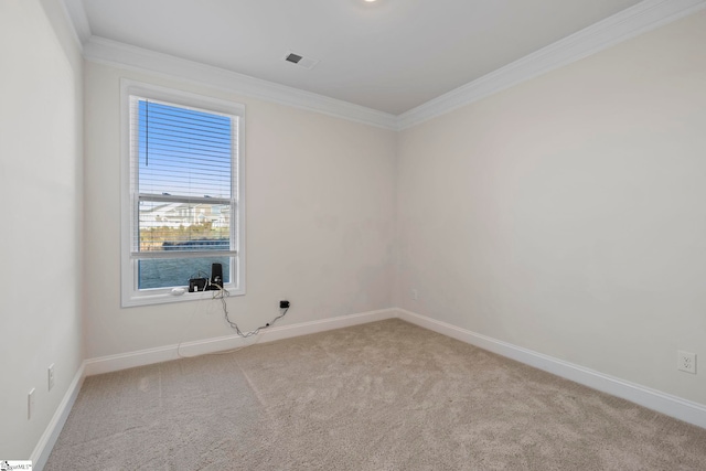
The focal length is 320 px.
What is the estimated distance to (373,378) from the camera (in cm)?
256

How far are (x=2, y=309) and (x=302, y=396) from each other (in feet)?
5.53

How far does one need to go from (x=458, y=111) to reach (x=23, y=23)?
3377 millimetres

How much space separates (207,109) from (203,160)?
0.49m

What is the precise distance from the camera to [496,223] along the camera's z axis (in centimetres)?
312

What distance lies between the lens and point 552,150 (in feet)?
8.81

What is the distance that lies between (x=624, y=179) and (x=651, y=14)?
1.07 m

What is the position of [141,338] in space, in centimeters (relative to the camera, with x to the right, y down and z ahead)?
(-183, 89, 278)

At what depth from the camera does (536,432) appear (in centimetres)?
187

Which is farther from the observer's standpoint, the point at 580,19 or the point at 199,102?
the point at 199,102

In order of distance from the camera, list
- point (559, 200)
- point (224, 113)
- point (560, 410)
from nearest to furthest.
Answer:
point (560, 410)
point (559, 200)
point (224, 113)

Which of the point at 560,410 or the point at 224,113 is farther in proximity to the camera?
the point at 224,113

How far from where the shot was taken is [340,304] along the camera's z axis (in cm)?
390

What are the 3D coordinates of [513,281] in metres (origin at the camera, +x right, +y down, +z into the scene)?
(1.50, 0.43, 2.99)

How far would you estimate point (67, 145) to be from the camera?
2.11m

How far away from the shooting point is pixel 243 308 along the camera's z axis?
3.25 metres

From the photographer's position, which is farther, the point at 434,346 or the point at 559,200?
the point at 434,346

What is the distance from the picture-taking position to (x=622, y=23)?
224 centimetres

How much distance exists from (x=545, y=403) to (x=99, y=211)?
367 centimetres

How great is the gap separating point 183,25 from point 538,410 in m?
3.70

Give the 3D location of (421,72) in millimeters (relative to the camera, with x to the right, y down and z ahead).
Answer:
(660, -1563, 3062)

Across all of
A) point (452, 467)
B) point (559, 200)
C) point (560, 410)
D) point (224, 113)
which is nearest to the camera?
point (452, 467)

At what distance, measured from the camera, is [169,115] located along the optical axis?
2.95 metres
